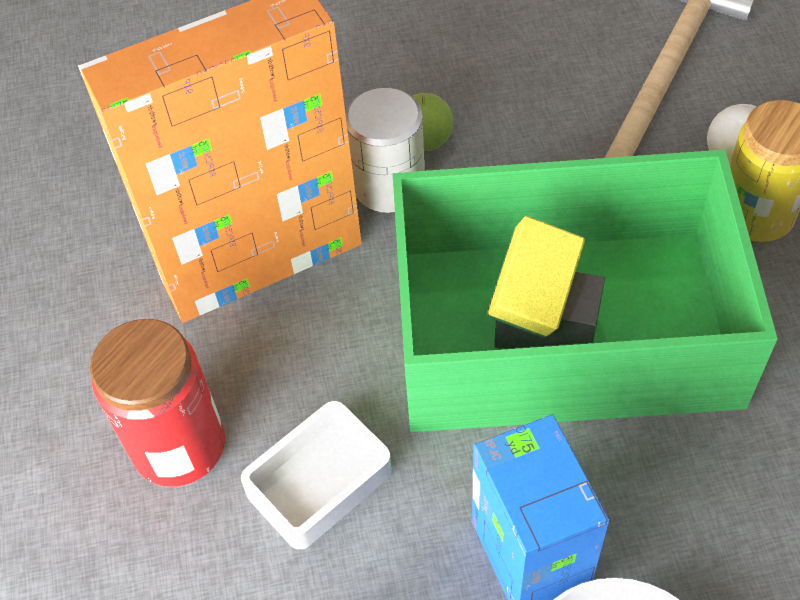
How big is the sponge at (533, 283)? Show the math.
Real size ≈ 9.3 cm
Opposite edges: (519, 328), (552, 226)
Size in the image = √((552 - 519)² + (328 - 226)²) = 107 px
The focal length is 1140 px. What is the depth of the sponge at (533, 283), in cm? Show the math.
Distance = focal length · real size / size in the image = 1140 · 9.3 / 107 = 99.1 cm
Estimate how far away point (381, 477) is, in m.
0.984
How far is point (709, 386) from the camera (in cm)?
97.9
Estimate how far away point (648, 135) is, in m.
1.199
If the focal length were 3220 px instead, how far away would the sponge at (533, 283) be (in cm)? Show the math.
Distance = focal length · real size / size in the image = 3220 · 9.3 / 107 = 279.9 cm
